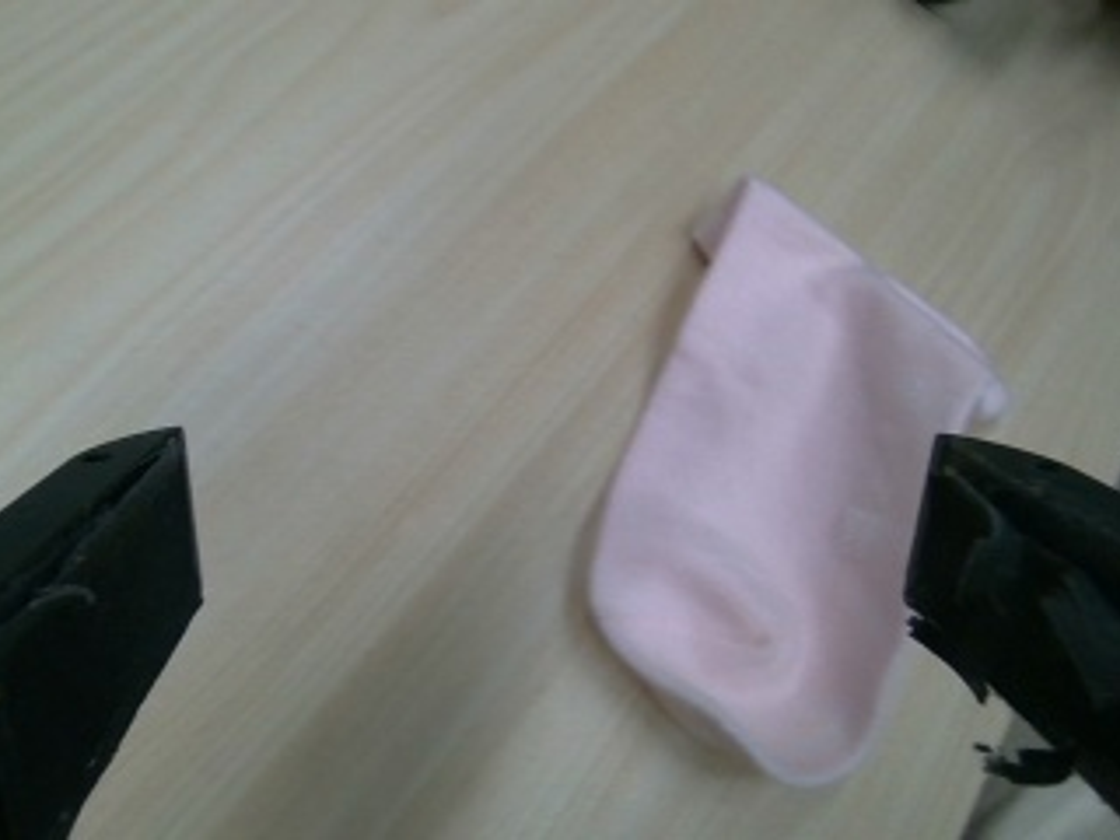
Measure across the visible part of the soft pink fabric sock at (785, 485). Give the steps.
Real size ~ 12.3 cm
Opposite edges: (690, 727), (871, 272)
Apparent size = sqrt((871 - 690)**2 + (727 - 272)**2) = 490 px
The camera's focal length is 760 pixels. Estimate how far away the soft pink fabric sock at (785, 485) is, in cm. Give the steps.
Distance = focal length * real size / apparent size = 760 * 12.3 / 490 = 19.1 cm
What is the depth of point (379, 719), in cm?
16.3
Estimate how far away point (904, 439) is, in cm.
19.2
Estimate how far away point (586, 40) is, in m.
0.237
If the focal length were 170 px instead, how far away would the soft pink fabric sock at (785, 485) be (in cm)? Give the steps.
Distance = focal length * real size / apparent size = 170 * 12.3 / 490 = 4.3 cm
